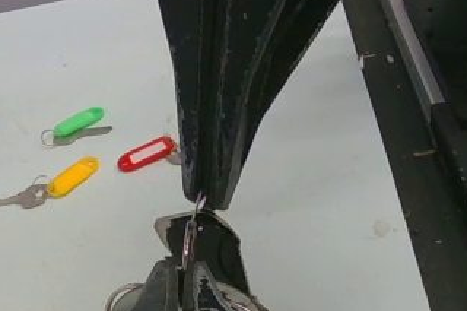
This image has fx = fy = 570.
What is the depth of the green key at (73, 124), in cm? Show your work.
Physical size ≈ 4.9 cm
Opposite edges: (52, 135), (102, 111)
Apparent size = √((102 − 52)² + (135 − 111)²) = 55 px
Distance from the camera = focal length × physical size / apparent size = 570 × 4.9 / 55 = 50.8 cm
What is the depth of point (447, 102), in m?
0.417
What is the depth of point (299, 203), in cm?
39.0
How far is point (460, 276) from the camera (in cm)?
33.0
